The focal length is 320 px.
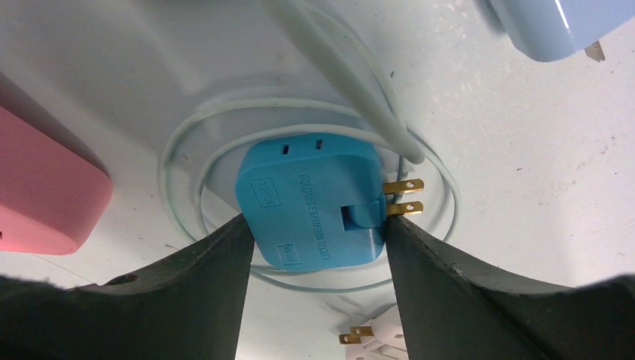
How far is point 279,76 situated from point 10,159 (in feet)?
0.306

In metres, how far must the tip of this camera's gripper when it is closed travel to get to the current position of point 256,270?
0.056

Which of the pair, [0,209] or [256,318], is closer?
[0,209]

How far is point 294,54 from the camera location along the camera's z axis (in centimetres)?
10.6

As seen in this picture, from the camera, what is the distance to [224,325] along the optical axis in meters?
0.103

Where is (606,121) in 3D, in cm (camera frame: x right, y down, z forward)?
(10.9, -2.2, 12.1)

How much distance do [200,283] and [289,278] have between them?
109 mm

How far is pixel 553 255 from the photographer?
0.172 meters

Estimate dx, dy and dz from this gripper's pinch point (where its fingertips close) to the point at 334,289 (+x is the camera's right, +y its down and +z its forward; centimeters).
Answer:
(0.9, 4.8, 4.3)

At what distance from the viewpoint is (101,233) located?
0.163 meters

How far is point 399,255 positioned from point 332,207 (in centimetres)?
3.2

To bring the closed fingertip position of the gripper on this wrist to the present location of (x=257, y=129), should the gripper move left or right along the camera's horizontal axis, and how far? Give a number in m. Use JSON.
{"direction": "left", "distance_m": 0.023}

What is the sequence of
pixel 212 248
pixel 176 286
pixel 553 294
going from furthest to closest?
pixel 212 248, pixel 176 286, pixel 553 294

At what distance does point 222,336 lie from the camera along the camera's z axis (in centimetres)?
10.0

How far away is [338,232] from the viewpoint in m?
0.131

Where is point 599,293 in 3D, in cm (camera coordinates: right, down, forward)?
(3.5, 1.4, 3.9)

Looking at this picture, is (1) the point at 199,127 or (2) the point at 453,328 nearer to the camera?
(2) the point at 453,328

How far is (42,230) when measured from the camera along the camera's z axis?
11.3 centimetres

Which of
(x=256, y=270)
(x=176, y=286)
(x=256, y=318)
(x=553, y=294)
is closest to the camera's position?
(x=553, y=294)

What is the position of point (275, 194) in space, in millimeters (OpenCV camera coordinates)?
(-16, 5, 121)

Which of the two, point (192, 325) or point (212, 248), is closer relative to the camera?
point (192, 325)

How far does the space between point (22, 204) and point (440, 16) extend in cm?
14.8

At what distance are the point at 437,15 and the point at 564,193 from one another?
104mm

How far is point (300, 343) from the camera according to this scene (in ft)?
0.786

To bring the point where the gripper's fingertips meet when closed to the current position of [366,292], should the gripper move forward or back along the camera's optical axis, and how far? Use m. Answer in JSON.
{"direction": "forward", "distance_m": 0.046}

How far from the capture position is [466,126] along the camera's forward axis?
0.122 meters

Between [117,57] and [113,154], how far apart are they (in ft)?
0.140
